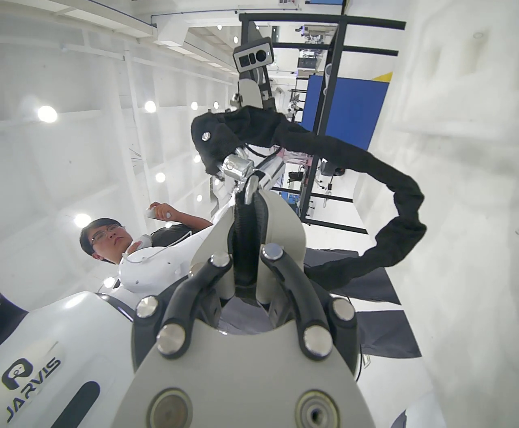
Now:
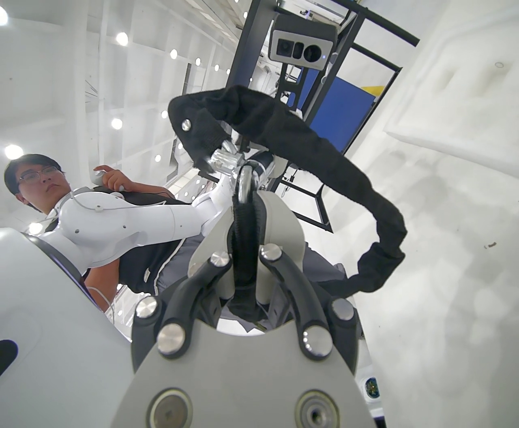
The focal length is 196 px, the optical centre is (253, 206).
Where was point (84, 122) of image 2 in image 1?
[135, 182]
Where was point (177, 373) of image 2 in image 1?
on the gripper
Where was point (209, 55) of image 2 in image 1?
[224, 96]
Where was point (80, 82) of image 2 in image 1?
[125, 151]
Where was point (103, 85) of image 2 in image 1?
[144, 149]
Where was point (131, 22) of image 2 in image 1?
[155, 90]
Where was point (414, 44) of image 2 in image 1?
[402, 28]
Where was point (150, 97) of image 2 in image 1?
[183, 148]
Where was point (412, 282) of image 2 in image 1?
[454, 283]
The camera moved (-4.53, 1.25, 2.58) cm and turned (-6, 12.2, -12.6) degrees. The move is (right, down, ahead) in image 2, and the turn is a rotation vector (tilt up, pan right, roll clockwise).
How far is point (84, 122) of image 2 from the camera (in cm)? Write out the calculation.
In image 1: (135, 182)
Lens distortion: too large to triangulate
Estimated depth ≈ 327.6 cm
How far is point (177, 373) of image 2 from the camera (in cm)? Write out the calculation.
In image 1: it moves with the camera, so can't triangulate
Estimated depth ≈ 5.1 cm
